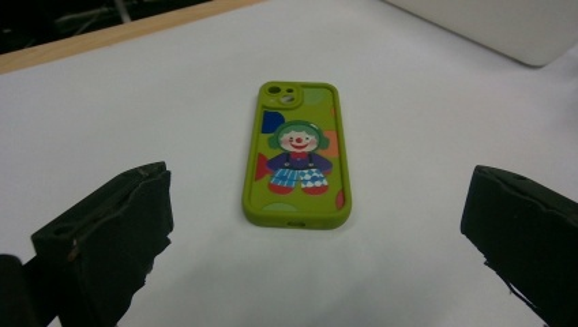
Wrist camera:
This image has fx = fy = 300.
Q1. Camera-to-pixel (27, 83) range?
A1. 30.3 cm.

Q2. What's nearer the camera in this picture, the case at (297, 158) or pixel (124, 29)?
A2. The case at (297, 158).

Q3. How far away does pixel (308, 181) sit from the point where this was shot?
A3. 21.3 cm.

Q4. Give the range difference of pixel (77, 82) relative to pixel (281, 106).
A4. 4.3 cm.

